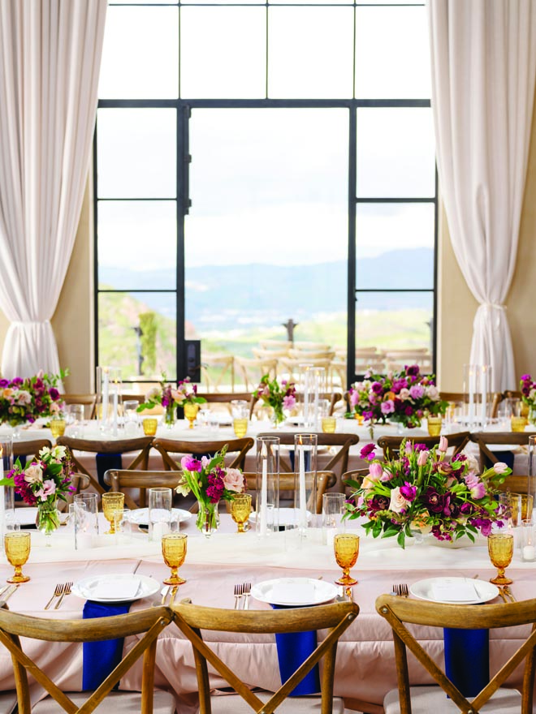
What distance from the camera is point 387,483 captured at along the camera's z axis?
9.01ft

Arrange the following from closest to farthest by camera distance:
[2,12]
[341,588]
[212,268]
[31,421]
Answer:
[341,588] → [31,421] → [2,12] → [212,268]

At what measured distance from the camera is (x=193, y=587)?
7.95ft

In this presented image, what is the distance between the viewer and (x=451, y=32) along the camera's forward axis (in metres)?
6.59

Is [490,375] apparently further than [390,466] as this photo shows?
Yes

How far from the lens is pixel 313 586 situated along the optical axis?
2406mm

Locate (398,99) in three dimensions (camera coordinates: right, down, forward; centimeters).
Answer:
(106, -210, 711)

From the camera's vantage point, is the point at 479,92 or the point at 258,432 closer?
the point at 258,432

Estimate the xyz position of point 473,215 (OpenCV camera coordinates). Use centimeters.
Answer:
(158, -109, 669)

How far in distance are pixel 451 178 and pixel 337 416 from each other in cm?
226

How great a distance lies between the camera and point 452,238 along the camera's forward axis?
22.2 feet

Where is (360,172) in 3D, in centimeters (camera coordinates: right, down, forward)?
(76, -151, 715)

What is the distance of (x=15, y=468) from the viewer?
3023mm

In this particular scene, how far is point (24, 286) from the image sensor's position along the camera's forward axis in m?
6.72

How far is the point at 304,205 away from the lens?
1523 centimetres

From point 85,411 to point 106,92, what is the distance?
2.64m

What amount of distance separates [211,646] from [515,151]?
545cm

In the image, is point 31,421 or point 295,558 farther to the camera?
point 31,421

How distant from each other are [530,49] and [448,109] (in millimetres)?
747

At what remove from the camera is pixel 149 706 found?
200 cm

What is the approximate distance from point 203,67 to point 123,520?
5.12 metres

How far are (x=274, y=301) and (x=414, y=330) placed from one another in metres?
7.42

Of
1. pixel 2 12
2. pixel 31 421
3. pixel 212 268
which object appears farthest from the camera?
pixel 212 268
